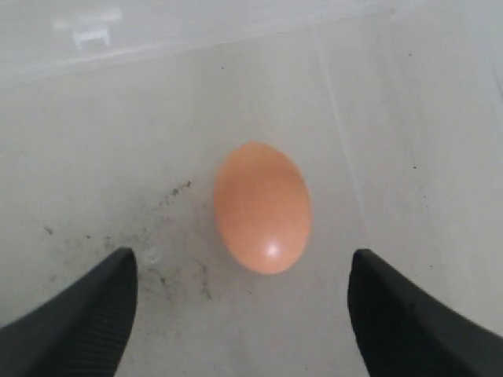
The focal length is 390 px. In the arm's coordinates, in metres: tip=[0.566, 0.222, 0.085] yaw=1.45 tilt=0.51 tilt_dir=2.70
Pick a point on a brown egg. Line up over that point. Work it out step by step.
Brown egg: at (262, 208)
Spot straight below the gripper: (219, 254)
Gap right in the image ≈ 0.011 m
Gap up in the image ≈ 0.022 m
Image right, in the arm's axes = (cos(yaw), sin(yaw)) = (cos(1.45), sin(1.45)) = (0.121, 0.993)
Image up, in the arm's axes = (-sin(yaw), cos(yaw)) = (-0.993, 0.121)
Move = gap right × image right + gap up × image up = 0.011 × (0.121, 0.993) + 0.022 × (-0.993, 0.121) = (-0.021, 0.014) m
Goal = tip + move = (0.566, 0.222) + (-0.021, 0.014) = (0.545, 0.236) m
Length of the move = √((-0.021)² + 0.014²) = 0.025 m
Lined up before moving (within 0.02 m)? 0.025 ≥ 0.02, so no
